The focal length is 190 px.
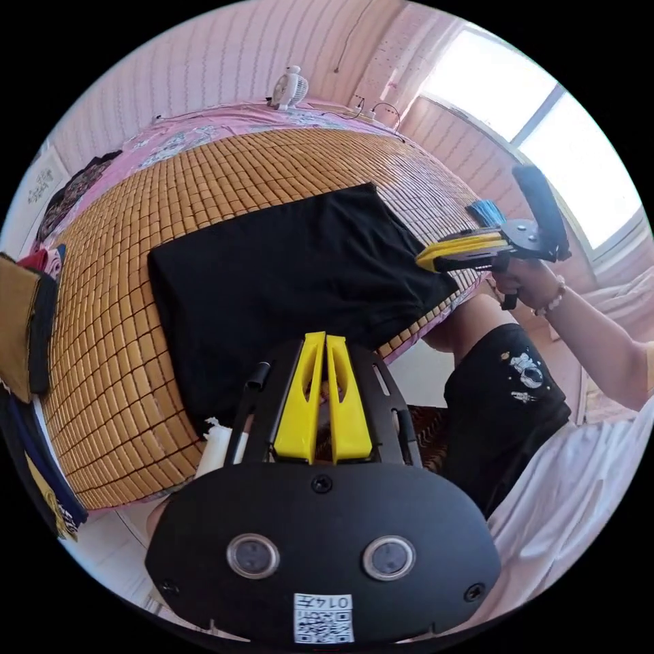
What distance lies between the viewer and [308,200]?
0.35 meters

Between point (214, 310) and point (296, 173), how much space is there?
16.82 inches

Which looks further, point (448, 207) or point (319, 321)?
point (448, 207)

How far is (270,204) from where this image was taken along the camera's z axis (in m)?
0.34

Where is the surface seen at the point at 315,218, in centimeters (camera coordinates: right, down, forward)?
(-2.8, -22.9, 34.0)

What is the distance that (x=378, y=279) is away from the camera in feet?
1.06

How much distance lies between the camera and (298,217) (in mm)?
332

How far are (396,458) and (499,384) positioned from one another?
33.5 centimetres

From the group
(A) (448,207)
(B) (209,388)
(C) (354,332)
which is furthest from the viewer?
(A) (448,207)

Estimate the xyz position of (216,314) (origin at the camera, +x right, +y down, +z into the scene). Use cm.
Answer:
(-16.1, -2.8, 24.4)

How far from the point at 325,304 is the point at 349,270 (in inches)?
3.15

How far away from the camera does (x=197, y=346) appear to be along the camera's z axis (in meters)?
0.23

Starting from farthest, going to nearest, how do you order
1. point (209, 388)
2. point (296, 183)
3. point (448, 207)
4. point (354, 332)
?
point (448, 207), point (296, 183), point (354, 332), point (209, 388)

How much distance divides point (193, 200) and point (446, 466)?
2.444 feet

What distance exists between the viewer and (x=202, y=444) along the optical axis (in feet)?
0.63

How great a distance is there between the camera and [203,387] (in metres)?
0.21

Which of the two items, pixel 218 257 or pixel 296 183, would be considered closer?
pixel 218 257

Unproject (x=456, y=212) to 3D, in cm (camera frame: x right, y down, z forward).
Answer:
(47.3, -45.5, 53.7)

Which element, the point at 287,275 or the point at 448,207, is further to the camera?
the point at 448,207

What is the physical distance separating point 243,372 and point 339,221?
332mm

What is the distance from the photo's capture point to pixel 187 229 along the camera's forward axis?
0.28 meters

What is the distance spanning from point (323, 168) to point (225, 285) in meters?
0.45

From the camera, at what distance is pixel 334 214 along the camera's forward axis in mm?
354
